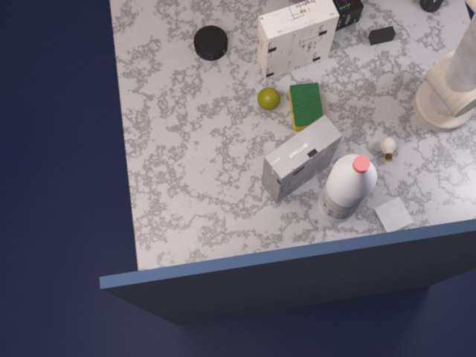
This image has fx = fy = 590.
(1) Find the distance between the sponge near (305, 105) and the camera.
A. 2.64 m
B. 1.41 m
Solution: B
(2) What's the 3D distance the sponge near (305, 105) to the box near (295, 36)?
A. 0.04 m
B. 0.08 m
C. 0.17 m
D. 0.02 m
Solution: C
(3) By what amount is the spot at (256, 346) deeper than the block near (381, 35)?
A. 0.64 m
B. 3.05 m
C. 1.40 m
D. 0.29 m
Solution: A
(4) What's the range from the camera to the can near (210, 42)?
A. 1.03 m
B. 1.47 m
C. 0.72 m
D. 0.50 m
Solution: B
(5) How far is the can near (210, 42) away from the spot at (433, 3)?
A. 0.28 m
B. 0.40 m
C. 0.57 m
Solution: C
